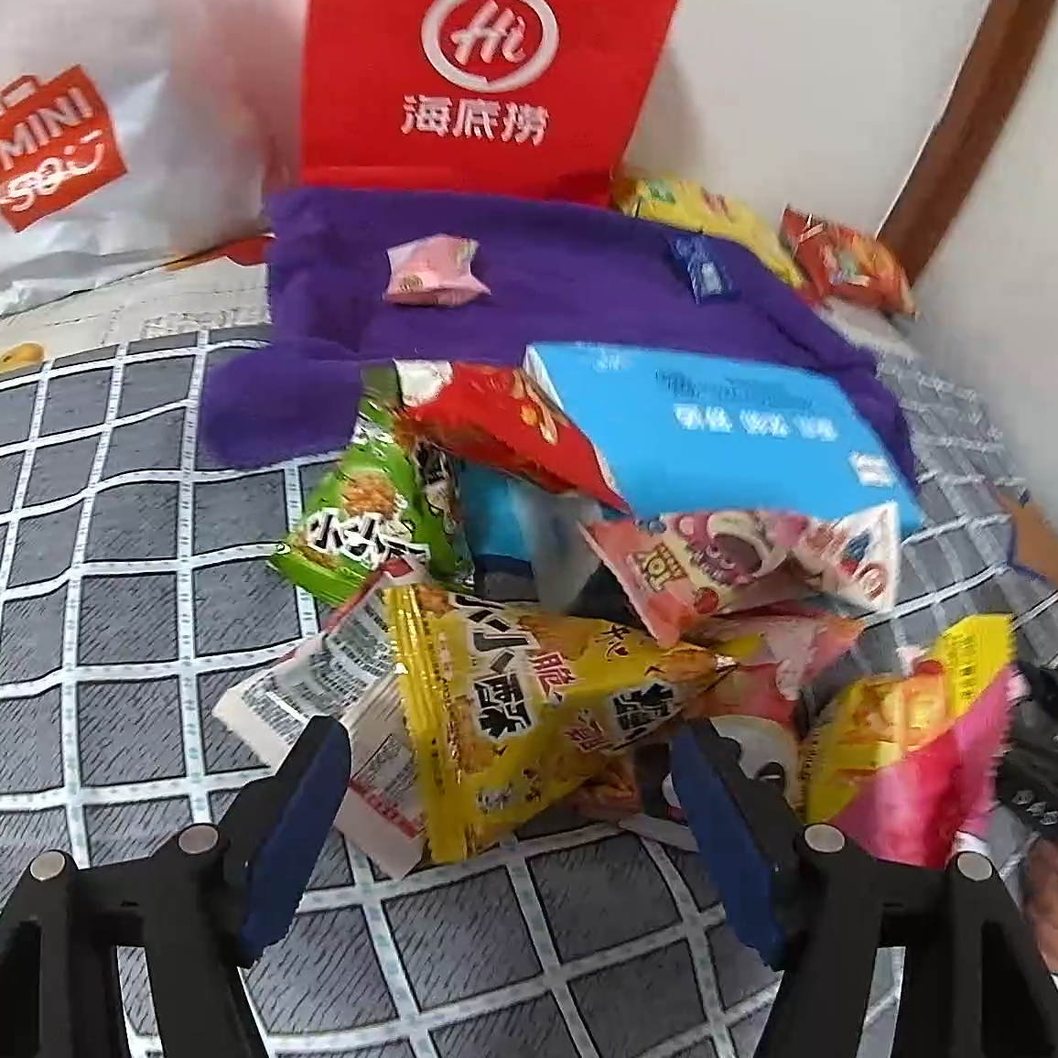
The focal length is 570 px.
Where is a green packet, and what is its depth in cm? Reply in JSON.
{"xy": [390, 501], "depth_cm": 16.0}
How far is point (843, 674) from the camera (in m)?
0.204
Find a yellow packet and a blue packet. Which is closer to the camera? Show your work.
Yellow packet: pixel (517, 698), depth ~ 12.4 cm
Blue packet: pixel (685, 430), depth ~ 16.9 cm
Depths: 12.4 < 16.9
Answer: yellow packet
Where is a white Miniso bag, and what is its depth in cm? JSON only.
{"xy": [115, 182], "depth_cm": 20.1}
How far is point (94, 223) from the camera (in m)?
0.217
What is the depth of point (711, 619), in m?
0.134
